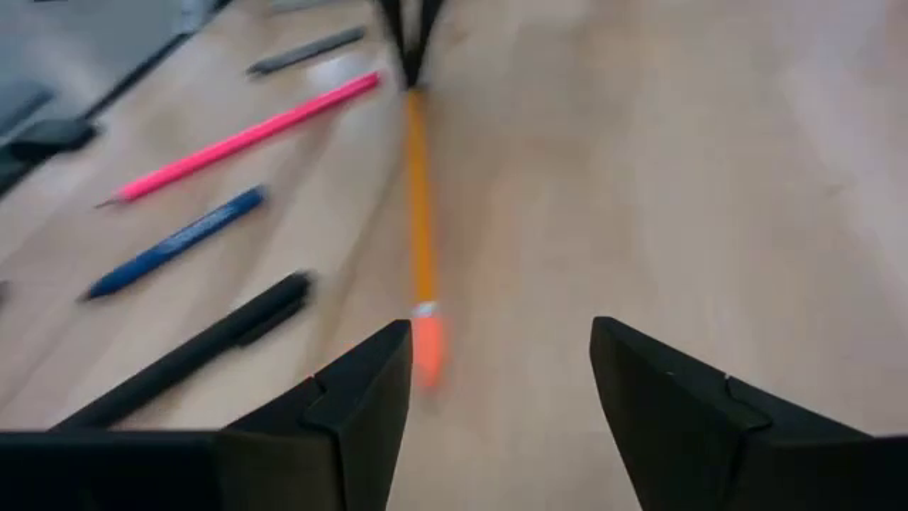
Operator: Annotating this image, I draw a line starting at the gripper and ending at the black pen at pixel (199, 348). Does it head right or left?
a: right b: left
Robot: b
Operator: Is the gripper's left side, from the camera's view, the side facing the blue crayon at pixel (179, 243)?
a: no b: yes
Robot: b
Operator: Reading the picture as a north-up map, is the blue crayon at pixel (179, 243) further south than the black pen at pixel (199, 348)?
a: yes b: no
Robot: b
